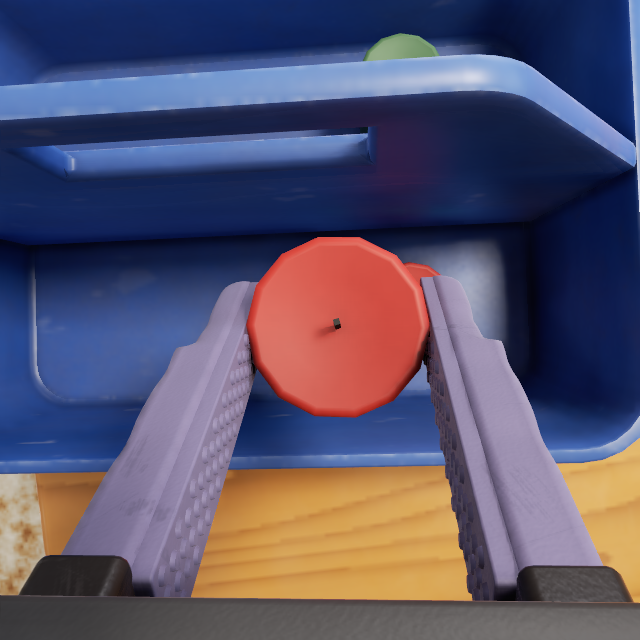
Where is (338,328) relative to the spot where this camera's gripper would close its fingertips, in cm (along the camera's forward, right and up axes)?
(-2.9, -0.2, -0.6)

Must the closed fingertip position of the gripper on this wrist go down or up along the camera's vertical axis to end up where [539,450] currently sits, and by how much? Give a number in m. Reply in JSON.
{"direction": "down", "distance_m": 0.025}

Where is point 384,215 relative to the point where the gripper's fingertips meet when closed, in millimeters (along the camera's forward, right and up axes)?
(161, 30, 54)

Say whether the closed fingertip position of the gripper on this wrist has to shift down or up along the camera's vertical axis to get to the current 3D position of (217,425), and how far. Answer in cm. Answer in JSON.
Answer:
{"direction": "down", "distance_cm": 2.4}

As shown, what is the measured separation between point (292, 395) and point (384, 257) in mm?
39

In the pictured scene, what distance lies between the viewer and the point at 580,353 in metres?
0.305

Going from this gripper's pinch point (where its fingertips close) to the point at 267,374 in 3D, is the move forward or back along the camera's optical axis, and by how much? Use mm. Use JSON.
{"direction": "back", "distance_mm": 29}

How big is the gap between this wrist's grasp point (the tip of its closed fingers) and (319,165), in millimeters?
85

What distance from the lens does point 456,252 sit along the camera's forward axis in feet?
1.206

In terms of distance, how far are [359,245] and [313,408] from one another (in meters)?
0.040

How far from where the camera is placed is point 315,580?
37.2 centimetres

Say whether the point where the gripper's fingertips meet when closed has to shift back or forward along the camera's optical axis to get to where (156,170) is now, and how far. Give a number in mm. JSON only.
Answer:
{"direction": "forward", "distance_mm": 66}

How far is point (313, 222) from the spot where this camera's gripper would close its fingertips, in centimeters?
18.2

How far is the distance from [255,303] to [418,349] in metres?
0.040

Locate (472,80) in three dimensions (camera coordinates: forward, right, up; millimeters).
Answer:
(164, 43, 67)

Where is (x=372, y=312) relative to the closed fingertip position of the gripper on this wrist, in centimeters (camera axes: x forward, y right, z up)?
(-2.8, 0.6, -0.2)

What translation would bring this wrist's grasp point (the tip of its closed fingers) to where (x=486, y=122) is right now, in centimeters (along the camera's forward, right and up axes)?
(2.0, 4.7, 5.9)

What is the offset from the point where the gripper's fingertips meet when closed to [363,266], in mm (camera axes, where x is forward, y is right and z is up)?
(-29, 4, 9)

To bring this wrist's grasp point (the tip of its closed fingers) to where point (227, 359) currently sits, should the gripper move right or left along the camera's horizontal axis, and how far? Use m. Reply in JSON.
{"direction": "left", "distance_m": 0.026}

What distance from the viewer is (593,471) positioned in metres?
0.361
